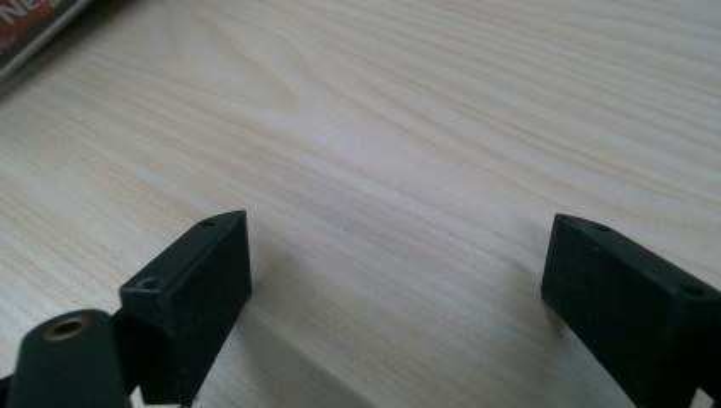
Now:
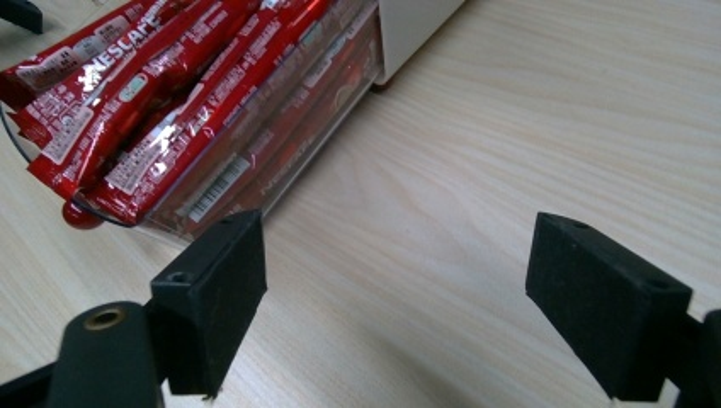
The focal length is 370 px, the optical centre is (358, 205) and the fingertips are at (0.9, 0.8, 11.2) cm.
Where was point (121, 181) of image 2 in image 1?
out of view
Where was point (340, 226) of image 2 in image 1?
[138, 78]
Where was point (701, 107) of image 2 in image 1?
out of view
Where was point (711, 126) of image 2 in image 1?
out of view
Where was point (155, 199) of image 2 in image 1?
out of view
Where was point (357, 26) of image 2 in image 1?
out of view
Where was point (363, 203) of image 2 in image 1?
[173, 53]
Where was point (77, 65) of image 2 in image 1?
out of view
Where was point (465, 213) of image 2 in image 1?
[300, 58]
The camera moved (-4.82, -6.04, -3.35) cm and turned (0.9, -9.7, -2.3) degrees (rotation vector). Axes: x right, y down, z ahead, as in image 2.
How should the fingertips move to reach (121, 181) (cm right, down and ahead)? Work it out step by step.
In image 1: out of view, so can't triangulate
Depth by eye ≈ 14.7 cm
Right of the camera = (x − centre x) × depth / focal length = (121 − 358) × 14.7 / 370 = -9.4 cm
Down from the camera = (y − centre y) × depth / focal length = (181 − 205) × 14.7 / 370 = -1.0 cm
From the fingertips = (right, down, depth) − fingertips = (-9.4, -1.0, 14.7) − (0.9, 0.8, 11.2) = (-10.3, -1.8, 3.5) cm
Between the fingers? no
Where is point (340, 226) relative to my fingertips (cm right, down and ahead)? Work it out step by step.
In image 1: (138, 78)
Lens distortion: small
Without the rotation = (138, 78) rotated by (-0.9, 9.7, 2.3) degrees = (221, 87)
Shift in y = 87 − 226 = -139 px
Pixels from centre = 87 − 205 = -118 px
Depth = (focal length × move down − pixels from centre × move ahead) / shift = (370 × (-6.04) − (-118) × (-3.35)) / (-139) = (-2234.8 − 395.3) / (-139) = -2630.1 / (-139) = 18.9 cm
Right of the camera = (x − centre x) × depth / focal length = (340 − 358) × 18.9 / 370 = -0.9 cm
Down from the camera = (y − centre y) × depth / focal length = (226 − 205) × 18.9 / 370 = 1.1 cm
From the fingertips = (right, down, depth) − fingertips = (-0.9, 1.1, 18.9) − (0.9, 0.8, 11.2) = (-1.8, 0.3, 7.7) cm
Between the fingers? no
